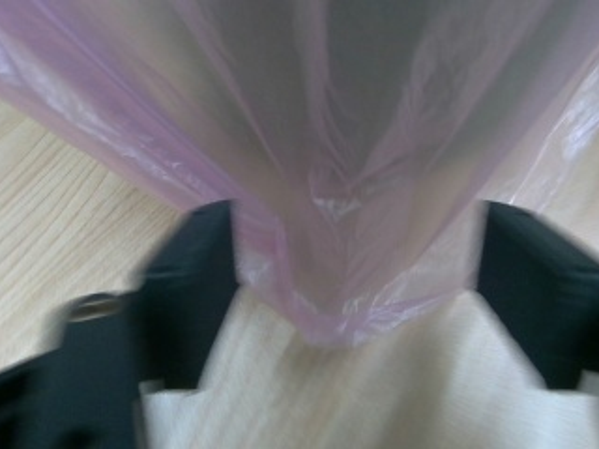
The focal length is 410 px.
**Question:** Tell me which of the spot at (568, 180) and the spot at (485, 330) sits nearer to the lens.
[A] the spot at (568, 180) [B] the spot at (485, 330)
**Answer:** [B]

**Question:** Tell me which of the pink bag at (341, 188) and the spot at (380, 36) sits nearer to the lens.
[A] the pink bag at (341, 188) [B] the spot at (380, 36)
**Answer:** [A]

**Question:** Tell me which of the spot at (543, 133) and the spot at (298, 333) sits nearer to the lens.
[A] the spot at (298, 333) [B] the spot at (543, 133)
**Answer:** [A]

**Question:** Where along the depth axis is the spot at (236, 64), counting from the camera?
[A] 17.4cm [B] 24.7cm [C] 12.3cm
**Answer:** [A]

